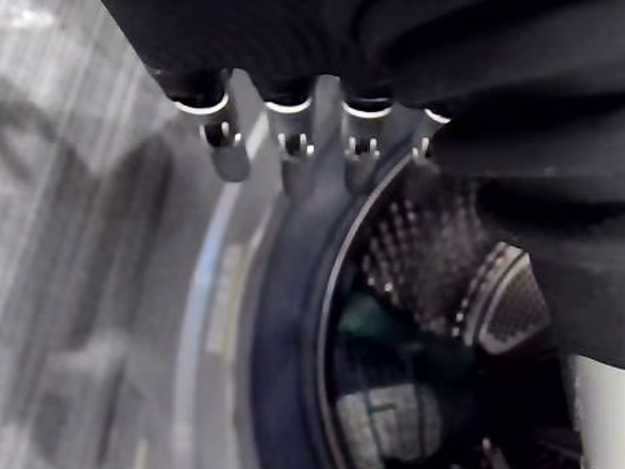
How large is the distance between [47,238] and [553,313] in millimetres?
547

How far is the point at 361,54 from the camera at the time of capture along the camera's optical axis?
80mm

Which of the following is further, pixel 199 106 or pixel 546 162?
pixel 199 106

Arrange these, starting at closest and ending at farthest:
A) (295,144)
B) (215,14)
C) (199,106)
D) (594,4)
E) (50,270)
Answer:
(594,4), (215,14), (199,106), (295,144), (50,270)

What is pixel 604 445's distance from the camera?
8.3 cm

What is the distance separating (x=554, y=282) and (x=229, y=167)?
0.125 metres

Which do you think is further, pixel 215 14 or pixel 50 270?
pixel 50 270

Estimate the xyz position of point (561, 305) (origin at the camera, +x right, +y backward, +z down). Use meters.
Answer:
(0.047, -0.073, 0.013)

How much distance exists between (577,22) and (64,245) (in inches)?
22.07

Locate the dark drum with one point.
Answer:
[428, 372]

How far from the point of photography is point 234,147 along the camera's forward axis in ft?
0.495

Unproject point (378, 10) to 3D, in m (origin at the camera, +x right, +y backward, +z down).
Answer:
(0.010, -0.062, -0.033)

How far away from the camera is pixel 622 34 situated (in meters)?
0.045

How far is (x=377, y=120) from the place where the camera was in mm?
129

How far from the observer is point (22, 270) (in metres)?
0.468

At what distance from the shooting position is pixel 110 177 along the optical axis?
0.548 meters

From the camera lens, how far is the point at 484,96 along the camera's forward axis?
62mm
